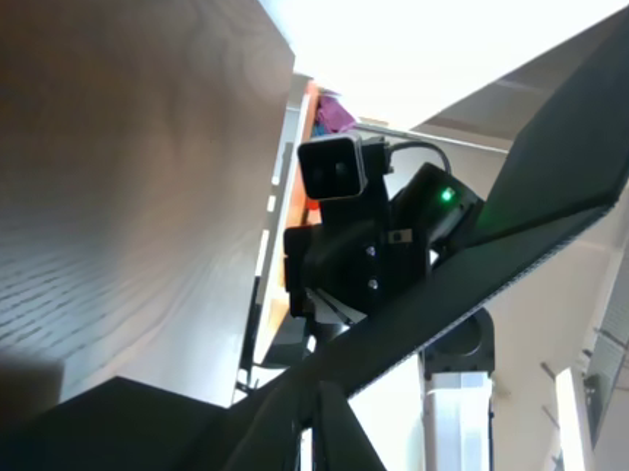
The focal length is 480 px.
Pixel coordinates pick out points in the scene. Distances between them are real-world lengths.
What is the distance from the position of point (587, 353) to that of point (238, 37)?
3352mm

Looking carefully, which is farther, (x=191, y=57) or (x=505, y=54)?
(x=505, y=54)

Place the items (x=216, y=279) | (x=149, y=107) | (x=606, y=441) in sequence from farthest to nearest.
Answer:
(x=606, y=441)
(x=216, y=279)
(x=149, y=107)

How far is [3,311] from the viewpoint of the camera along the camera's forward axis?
221mm

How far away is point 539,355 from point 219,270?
10.583 feet

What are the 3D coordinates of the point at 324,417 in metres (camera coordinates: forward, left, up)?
(0.075, -0.002, -0.029)

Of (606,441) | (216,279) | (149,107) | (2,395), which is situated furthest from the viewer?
(606,441)

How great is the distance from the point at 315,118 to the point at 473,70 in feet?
2.032

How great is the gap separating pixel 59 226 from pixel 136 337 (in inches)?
6.72

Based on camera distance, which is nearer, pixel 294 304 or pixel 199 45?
pixel 294 304

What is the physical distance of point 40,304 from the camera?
24.9 centimetres

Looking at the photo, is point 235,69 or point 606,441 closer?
point 235,69

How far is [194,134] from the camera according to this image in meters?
0.432

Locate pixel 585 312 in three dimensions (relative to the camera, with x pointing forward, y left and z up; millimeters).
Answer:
(3170, -1805, -515)

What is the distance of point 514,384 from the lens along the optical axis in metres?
3.368

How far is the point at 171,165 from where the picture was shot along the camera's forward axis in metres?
0.391

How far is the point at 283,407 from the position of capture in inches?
3.09

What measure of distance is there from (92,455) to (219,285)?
0.491m

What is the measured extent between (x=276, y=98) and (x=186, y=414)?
2.180 feet

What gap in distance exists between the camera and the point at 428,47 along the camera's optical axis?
0.735 metres

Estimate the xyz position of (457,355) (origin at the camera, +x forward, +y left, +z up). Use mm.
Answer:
(380, -114, -96)

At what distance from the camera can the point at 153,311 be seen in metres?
0.425

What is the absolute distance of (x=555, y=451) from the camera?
3410 millimetres
